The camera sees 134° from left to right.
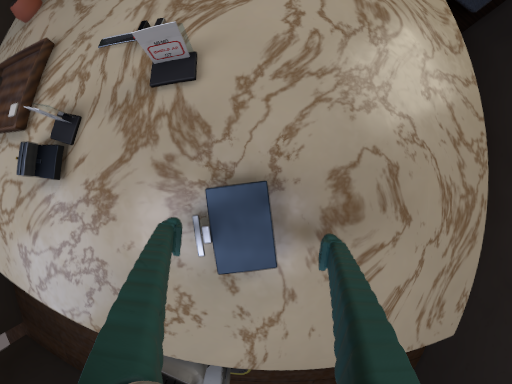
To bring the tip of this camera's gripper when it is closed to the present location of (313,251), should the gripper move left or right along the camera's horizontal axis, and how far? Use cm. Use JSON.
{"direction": "right", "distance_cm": 10.7}

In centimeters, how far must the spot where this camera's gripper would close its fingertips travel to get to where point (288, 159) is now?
15.5

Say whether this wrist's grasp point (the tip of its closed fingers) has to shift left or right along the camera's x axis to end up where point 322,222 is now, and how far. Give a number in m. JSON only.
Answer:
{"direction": "right", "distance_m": 0.121}

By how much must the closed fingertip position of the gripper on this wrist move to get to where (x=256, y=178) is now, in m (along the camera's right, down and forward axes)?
(0.007, -0.093, 0.066)

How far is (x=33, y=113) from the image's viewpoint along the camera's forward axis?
34.5 centimetres

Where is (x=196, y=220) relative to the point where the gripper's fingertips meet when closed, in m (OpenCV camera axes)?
(-0.075, -0.032, -0.005)

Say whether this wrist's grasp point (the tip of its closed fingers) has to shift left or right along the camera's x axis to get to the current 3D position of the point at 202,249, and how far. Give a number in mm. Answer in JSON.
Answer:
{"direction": "left", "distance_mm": 67}

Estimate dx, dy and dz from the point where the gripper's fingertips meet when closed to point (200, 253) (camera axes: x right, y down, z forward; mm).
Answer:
(-70, 15, -5)

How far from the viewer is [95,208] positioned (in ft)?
1.157

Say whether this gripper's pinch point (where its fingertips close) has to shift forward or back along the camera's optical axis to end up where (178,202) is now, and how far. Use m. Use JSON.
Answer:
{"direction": "forward", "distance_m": 0.063}

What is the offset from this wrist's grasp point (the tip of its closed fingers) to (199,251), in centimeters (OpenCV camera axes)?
(-7.2, 1.2, -0.5)

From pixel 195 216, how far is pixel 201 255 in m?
0.055

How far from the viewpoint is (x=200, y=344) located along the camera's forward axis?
35.8 centimetres

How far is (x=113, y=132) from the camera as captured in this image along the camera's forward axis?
35.4 cm

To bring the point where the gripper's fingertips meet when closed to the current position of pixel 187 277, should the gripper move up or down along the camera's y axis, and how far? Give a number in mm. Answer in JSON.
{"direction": "down", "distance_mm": 82}

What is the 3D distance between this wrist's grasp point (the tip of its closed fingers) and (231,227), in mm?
36

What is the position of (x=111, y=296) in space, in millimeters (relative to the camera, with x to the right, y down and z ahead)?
(-303, 219, 353)

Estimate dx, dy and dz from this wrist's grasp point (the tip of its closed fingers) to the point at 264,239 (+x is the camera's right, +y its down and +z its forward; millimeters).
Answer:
(19, -3, 11)
